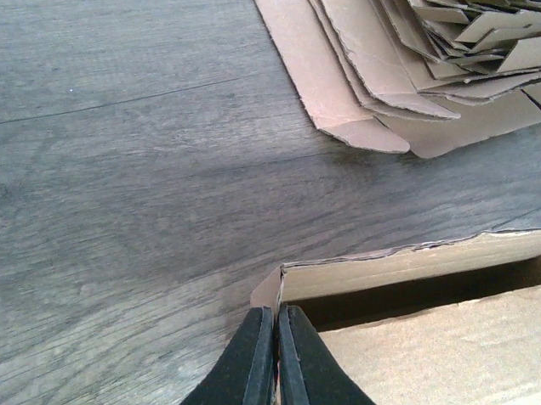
> Say the depth of point (180, 203). [centimeters]
22.6 cm
> Point (511, 379) and point (190, 194): how much farther off is the second one in centimeters?
9.3 cm
> how far away is point (114, 205) from the camera in this shot
[centimeters]
21.6 cm
> what is distance between point (114, 205) and point (180, 203)
[centimeters]
4.2 cm
